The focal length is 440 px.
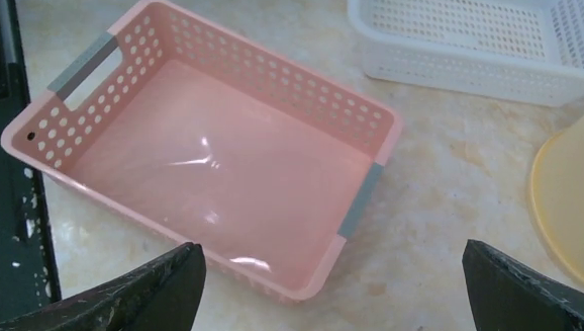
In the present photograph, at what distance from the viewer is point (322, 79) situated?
17.26 inches

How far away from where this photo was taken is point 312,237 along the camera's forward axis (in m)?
0.45

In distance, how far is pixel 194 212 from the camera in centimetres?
45.7

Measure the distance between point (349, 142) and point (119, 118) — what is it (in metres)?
0.25

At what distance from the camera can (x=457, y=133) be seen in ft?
1.73

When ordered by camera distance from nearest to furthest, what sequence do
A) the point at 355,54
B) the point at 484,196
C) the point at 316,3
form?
the point at 484,196 → the point at 355,54 → the point at 316,3

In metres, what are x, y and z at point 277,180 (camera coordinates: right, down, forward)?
(-0.015, 0.017, 0.480)

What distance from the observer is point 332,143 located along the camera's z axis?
0.51 m

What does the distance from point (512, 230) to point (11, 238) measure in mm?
510

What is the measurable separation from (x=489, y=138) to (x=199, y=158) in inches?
13.77

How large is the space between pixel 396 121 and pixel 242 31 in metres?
0.26

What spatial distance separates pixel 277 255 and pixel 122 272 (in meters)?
0.14

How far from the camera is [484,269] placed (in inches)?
4.75

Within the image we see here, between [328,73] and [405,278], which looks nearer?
[405,278]

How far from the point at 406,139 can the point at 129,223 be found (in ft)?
1.04

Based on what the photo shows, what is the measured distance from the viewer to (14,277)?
0.41 metres

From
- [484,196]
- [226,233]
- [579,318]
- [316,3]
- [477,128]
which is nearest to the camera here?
[579,318]

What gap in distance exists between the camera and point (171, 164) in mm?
482

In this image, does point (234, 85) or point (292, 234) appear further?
point (234, 85)

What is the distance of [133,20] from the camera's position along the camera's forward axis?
463 mm

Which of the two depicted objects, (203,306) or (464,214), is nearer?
(203,306)

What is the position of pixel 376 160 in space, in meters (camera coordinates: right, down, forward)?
(0.080, -0.005, 0.405)

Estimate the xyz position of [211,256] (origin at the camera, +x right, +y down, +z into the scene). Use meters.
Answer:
(-0.068, 0.078, 0.382)
